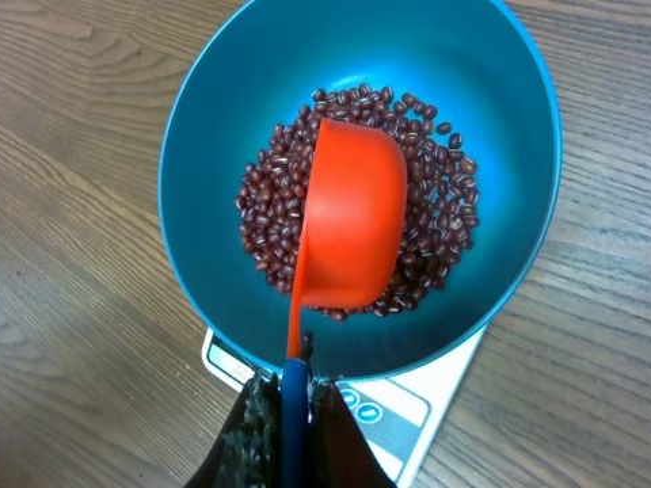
Question: By how much does the camera's distance to pixel column 87, row 302 exceed its distance to pixel column 399, row 438?
a. 1.1 in
b. 2.3 in
c. 4.9 in
Answer: c.

Question: Say how far pixel column 399, row 438 is from pixel column 87, row 302.
a. 10.9 in
b. 2.3 in
c. 5.0 in
Answer: a.

Question: For pixel column 299, row 64 and pixel column 332, row 170, how much farther from the camera is the first?
a. 3.1 in
b. 10.0 in
c. 5.6 in
Answer: a.

Question: Ranking pixel column 148, row 90 and pixel column 422, row 321 by distance from the camera, which comes out farther?
a. pixel column 148, row 90
b. pixel column 422, row 321
Answer: a.

Question: Pixel column 6, row 243 is how far from the camera?
a. 27.8 in
b. 16.1 in
Answer: b.

Question: What distance separates pixel column 148, row 90 from pixel column 6, row 243?
a. 8.5 in
b. 2.3 in
c. 1.2 in
d. 4.4 in
Answer: a.

